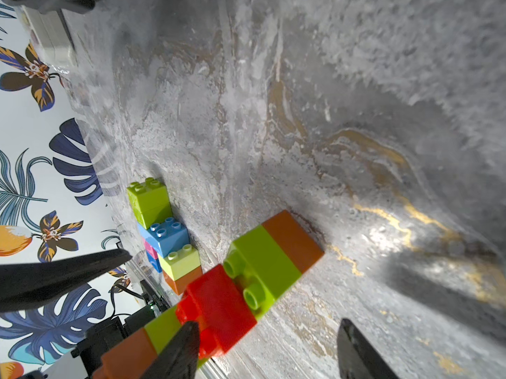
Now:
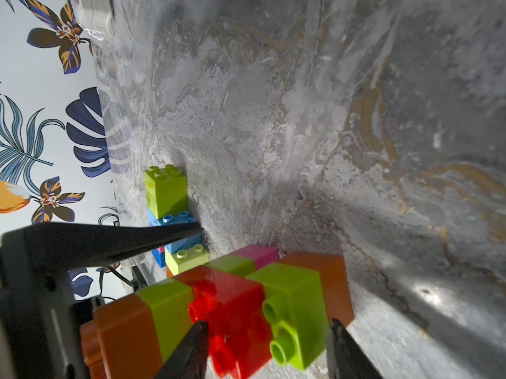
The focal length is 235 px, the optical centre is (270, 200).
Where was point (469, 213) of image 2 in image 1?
[359, 168]
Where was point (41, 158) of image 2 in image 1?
[34, 196]
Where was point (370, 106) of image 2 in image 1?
[279, 96]
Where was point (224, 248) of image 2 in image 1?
[208, 242]
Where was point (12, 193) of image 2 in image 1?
[14, 234]
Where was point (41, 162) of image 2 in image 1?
[36, 200]
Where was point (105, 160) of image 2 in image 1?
[96, 186]
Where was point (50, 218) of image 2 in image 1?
[55, 252]
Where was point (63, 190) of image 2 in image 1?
[61, 222]
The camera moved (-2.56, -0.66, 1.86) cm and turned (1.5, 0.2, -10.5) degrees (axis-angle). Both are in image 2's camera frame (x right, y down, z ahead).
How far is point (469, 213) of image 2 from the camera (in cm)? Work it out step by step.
Same point in image 1: (359, 168)
Lens distortion: small
With the camera's turn undone = (359, 168) rotated by (-1.5, -0.2, 10.5) degrees = (362, 191)
Shift in x = 362 - 469 = -107 px
Pixels from centre = 362 - 270 = 92 px
Depth = (focal length * move right - pixels from centre * move ahead) / shift = (235 * (-2.56) - 92 * 1.86) / (-107) = (-601.6 - 171.12) / (-107) = -772.72 / (-107) = 7.2 cm
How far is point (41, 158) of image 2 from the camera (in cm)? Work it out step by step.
Same point in image 1: (34, 196)
Lens distortion: small
With the camera's turn undone = (34, 196) rotated by (-1.5, -0.2, 10.5) degrees = (37, 159)
Shift in x = 37 - 41 = -4 px, too small to triangulate
Depth ≈ 53.4 cm
